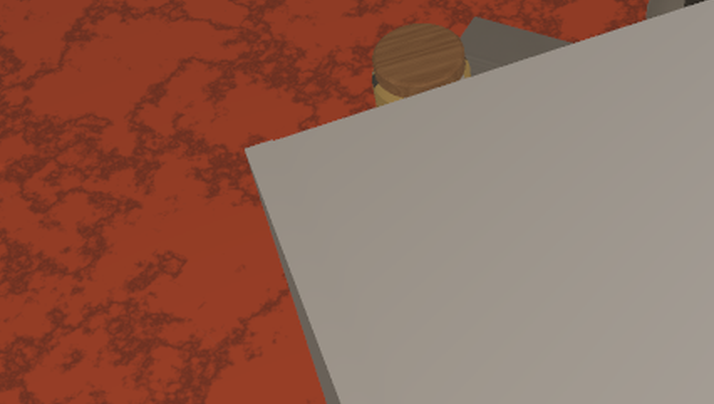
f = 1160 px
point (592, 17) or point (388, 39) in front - Point (388, 39)
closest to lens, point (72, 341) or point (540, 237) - Point (540, 237)
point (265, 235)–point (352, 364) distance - 42.9 cm
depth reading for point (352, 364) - 49.3 cm
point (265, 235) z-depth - 91.4 cm
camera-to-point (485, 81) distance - 59.3 cm
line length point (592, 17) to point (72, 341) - 51.7 cm
